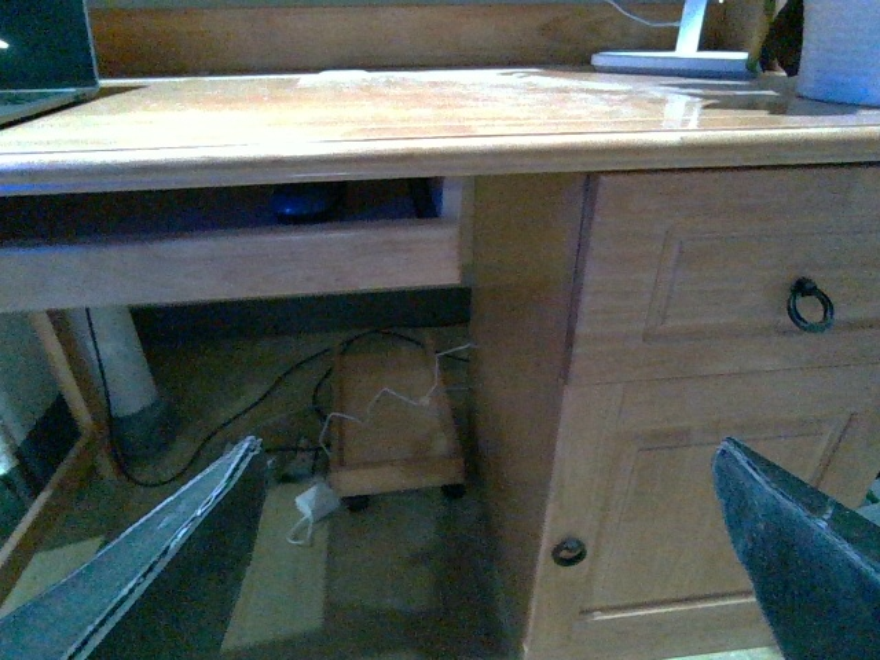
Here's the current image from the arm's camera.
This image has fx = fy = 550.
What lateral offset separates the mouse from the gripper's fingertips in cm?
left: 10.7 centimetres
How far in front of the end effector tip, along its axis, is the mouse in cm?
31.0 centimetres
